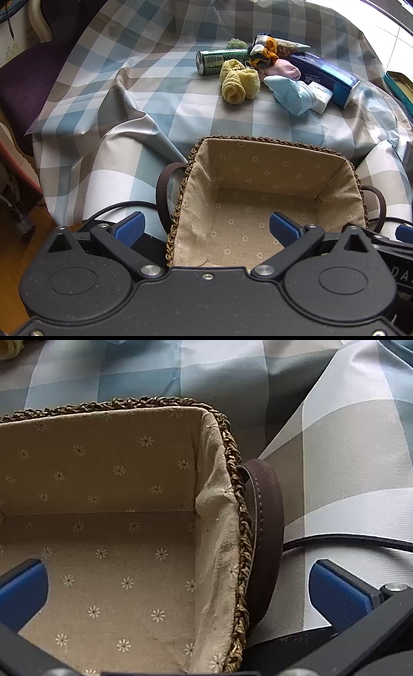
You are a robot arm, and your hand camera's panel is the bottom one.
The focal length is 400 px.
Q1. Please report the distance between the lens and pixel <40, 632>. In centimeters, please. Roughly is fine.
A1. 28 cm

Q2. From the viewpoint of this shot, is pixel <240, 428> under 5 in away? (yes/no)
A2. no

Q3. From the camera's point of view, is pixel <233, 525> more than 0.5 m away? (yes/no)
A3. no

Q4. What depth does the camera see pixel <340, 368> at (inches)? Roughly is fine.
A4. 10 in

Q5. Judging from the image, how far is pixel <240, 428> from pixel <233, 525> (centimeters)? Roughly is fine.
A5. 11 cm

